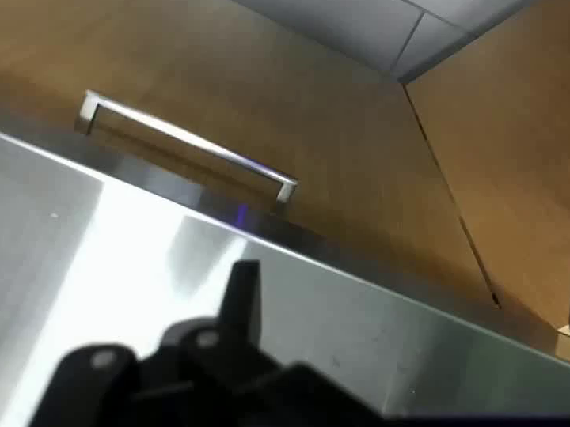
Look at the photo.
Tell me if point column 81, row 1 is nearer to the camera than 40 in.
Yep.
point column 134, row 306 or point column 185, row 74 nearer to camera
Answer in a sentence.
Looking at point column 134, row 306 and point column 185, row 74, the camera sits closer to point column 134, row 306.
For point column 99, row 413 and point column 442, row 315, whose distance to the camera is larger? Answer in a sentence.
From the camera's viewpoint, the farther of point column 99, row 413 and point column 442, row 315 is point column 442, row 315.
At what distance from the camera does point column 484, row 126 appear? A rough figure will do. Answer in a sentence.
Looking through the camera, point column 484, row 126 is about 30 in away.
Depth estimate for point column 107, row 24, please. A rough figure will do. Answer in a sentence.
From the viewpoint of this photo, point column 107, row 24 is 25 in away.
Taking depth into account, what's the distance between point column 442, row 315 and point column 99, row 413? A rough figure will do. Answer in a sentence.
From point column 442, row 315 to point column 99, row 413 it is 13 in.
